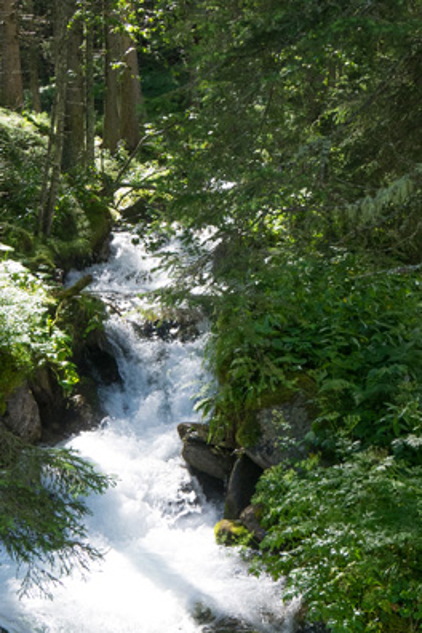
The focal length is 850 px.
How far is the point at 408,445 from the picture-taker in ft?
24.8

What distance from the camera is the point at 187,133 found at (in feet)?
24.4

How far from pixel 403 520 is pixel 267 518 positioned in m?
1.65

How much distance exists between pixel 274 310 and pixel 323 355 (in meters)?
0.80

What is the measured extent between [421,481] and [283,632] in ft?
6.36

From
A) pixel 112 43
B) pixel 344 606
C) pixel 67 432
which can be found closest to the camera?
pixel 344 606

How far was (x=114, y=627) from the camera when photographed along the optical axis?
317 inches

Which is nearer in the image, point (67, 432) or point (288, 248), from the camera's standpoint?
point (288, 248)

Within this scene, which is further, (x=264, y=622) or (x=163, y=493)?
(x=163, y=493)

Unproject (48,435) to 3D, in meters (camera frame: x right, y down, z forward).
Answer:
(-2.21, 1.62, 11.48)

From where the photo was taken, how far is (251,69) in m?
6.96

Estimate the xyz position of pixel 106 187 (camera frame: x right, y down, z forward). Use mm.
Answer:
(-2155, -2619, 17568)

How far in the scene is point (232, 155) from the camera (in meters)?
7.02

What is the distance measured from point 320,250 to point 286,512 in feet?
11.1

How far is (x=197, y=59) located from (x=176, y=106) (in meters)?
1.95

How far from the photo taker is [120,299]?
46.2 feet

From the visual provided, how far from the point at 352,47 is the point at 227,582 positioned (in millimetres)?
5273

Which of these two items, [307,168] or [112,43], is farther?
[112,43]

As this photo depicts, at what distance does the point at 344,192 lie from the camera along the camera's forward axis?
766cm

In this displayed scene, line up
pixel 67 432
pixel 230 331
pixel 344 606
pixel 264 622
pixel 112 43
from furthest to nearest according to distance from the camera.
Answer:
pixel 112 43 > pixel 67 432 > pixel 230 331 > pixel 264 622 > pixel 344 606

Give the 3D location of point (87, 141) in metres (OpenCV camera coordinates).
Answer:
(-2.81, -3.94, 19.42)

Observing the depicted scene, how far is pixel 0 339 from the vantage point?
32.3ft

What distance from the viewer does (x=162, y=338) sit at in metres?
13.4
